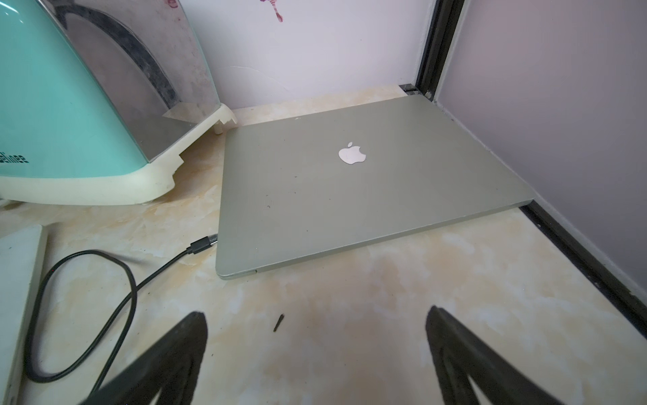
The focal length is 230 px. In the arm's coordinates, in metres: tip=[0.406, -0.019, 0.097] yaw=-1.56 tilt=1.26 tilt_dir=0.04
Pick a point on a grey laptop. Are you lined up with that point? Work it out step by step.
Grey laptop: at (349, 190)
Going straight down, the gripper lands at: (327, 374)
Error right in the image ≈ 0.029 m
Error up in the image ≈ 0.158 m
Image right, in the arm's axes = (cos(yaw), sin(yaw)) = (cos(-1.56), sin(-1.56)) = (0.011, -1.000)
Image up, in the arm's axes = (-sin(yaw), cos(yaw)) = (1.000, 0.011)
Move = error right · image right + error up · image up = 0.029 · (0.011, -1.000) + 0.158 · (1.000, 0.011) = (0.158, -0.027) m
Target = tip + move = (0.406, -0.019) + (0.158, -0.027) = (0.564, -0.046) m
Distance to move = √(0.158² + (-0.027)²) = 0.160 m
Lined up (within 0.02 m)? 0.160 ≥ 0.02, so no
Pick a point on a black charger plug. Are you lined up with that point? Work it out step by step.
Black charger plug: at (203, 243)
Going straight down, the gripper lands at: (327, 374)
Error right in the image ≈ -0.121 m
Error up in the image ≈ 0.097 m
Image right, in the arm's axes = (cos(yaw), sin(yaw)) = (cos(-1.56), sin(-1.56)) = (0.011, -1.000)
Image up, in the arm's axes = (-sin(yaw), cos(yaw)) = (1.000, 0.011)
Move = error right · image right + error up · image up = -0.121 · (0.011, -1.000) + 0.097 · (1.000, 0.011) = (0.096, 0.122) m
Target = tip + move = (0.406, -0.019) + (0.096, 0.122) = (0.502, 0.103) m
Distance to move = √(0.096² + 0.122²) = 0.155 m
Lined up (within 0.02 m)? 0.155 ≥ 0.02, so no
